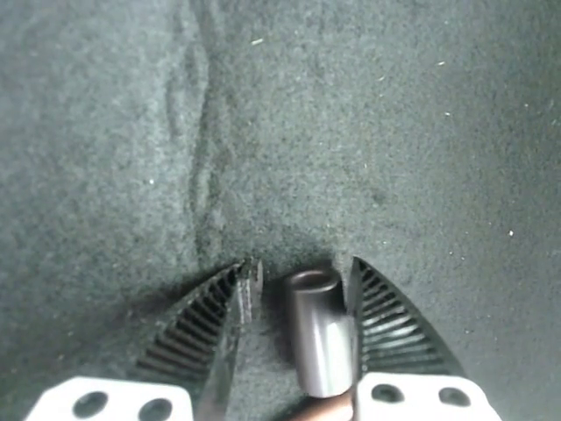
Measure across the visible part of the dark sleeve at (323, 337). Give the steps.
Physical size ≈ 4.2 cm
Opposite edges: (314, 269), (331, 395)
Size in pixels = √((331 - 314)² + (395 - 269)²) = 127 px
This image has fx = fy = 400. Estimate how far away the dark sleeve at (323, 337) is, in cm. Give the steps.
Distance = focal length · physical size / size in pixels = 400 · 4.2 / 127 = 13.2 cm
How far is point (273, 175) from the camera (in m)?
0.133
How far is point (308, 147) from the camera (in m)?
0.136
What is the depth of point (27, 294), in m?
0.110
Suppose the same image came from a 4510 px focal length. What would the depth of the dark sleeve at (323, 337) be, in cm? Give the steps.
Distance = focal length · physical size / size in pixels = 4510 · 4.2 / 127 = 149.1 cm
